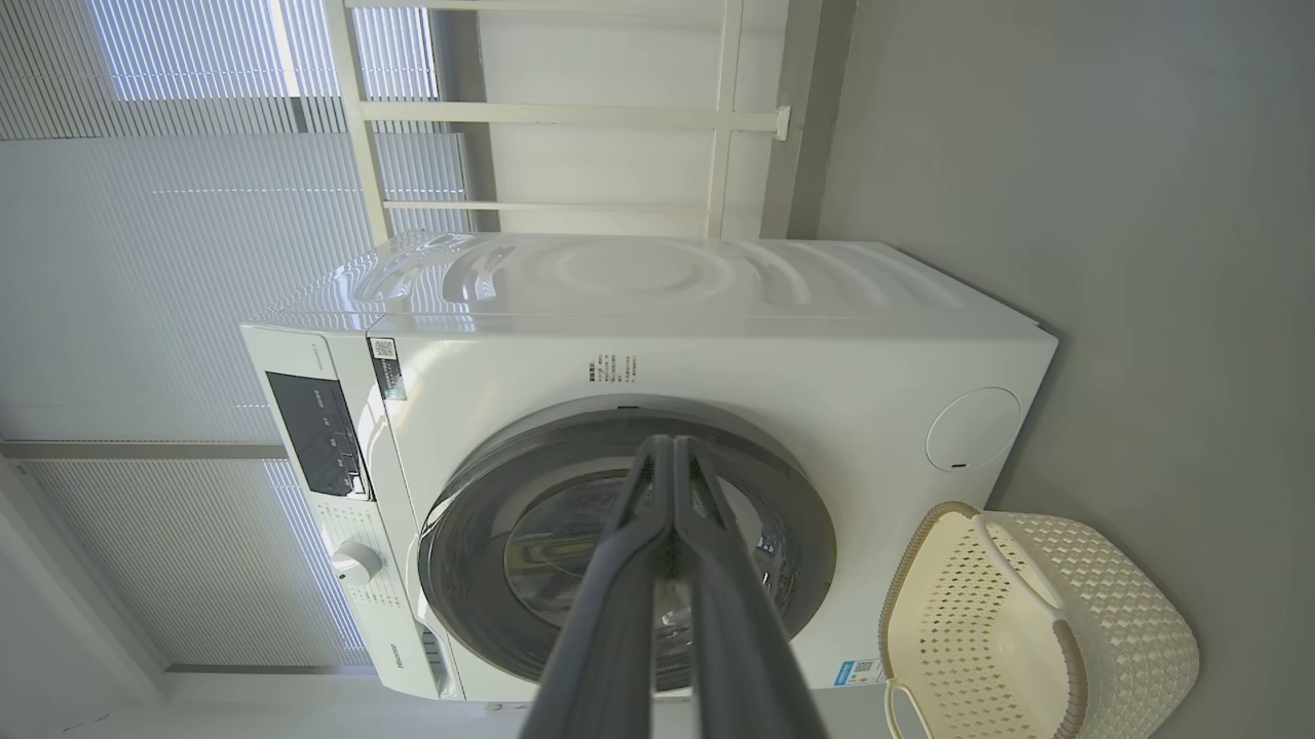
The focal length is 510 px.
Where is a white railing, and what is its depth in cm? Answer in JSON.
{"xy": [737, 119], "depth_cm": 106.0}
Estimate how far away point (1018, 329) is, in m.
0.51
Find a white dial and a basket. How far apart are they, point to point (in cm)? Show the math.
White dial: at (353, 562), depth ~ 56.4 cm
Basket: at (1039, 645), depth ~ 55.2 cm
Gap in the image plane ~ 77.1 cm
Depth gap = 56.4 - 55.2 = 1.2 cm
Distance = sqrt(gap in the image plane**2 + depth gap**2) = sqrt(77.1**2 + 1.2**2) = 77.1 cm
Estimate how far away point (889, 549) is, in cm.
63.1
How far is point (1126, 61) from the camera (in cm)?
42.3
